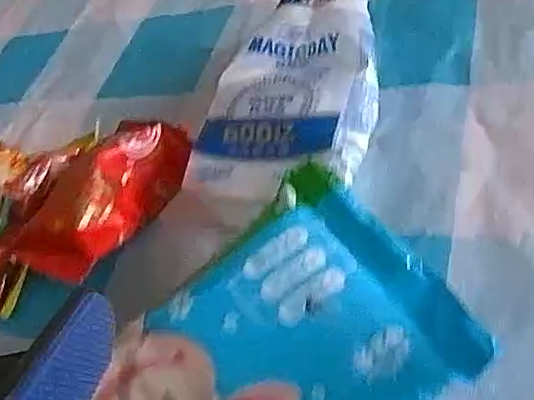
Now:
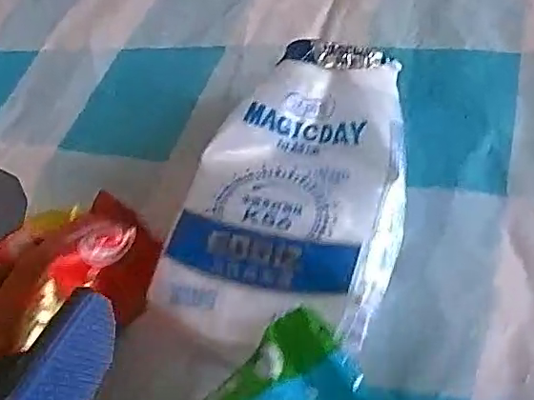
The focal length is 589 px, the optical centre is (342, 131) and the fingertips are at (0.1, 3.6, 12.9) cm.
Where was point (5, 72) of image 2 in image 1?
[38, 50]
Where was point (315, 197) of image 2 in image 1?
[303, 88]
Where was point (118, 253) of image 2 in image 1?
[151, 144]
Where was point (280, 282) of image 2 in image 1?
[280, 152]
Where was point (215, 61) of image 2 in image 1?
[226, 17]
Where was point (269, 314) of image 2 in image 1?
[278, 172]
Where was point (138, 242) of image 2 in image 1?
[167, 136]
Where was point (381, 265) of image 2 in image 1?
[358, 128]
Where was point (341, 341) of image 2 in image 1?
[340, 177]
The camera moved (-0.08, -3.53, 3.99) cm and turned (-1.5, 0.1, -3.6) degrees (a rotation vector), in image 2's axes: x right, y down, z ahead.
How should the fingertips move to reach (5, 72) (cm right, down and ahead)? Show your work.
In image 1: (38, 50)
Lens distortion: too large to triangulate
Depth by eye ≈ 25.8 cm
Right of the camera ≈ -16.8 cm
Down from the camera ≈ -2.9 cm
From the fingertips = (right, down, depth) - fingertips = (-16.8, -2.9, 25.8) - (0.1, 3.6, 12.9) = (-16.9, -6.5, 12.9) cm
Between the fingers? no
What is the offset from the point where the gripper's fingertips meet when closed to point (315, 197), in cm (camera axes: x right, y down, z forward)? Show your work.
In image 1: (303, 88)
Lens distortion: small
Without the rotation = (303, 88) rotated by (1.5, -0.1, 3.6) degrees = (305, 70)
Parallax in y = 70 - 197 = -127 px
Pixels from centre = 70 - 131 = -61 px
Depth = (focal length · move down - pixels from centre · move ahead) / parallax = (589 · (-3.53) - (-61) · 3.99) / (-127) = (-2079.17 - (-243.39)) / (-127) = -1835.78 / (-127) = 14.5 cm
Right of the camera = (x - centre x) · depth / focal length = (315 - 342) · 14.5 / 589 = -0.7 cm
Down from the camera = (y - centre y) · depth / focal length = (197 - 131) · 14.5 / 589 = 1.6 cm
From the fingertips = (right, down, depth) - fingertips = (-0.7, 1.6, 14.5) - (0.1, 3.6, 12.9) = (-0.8, -2.0, 1.6) cm
Between the fingers? no
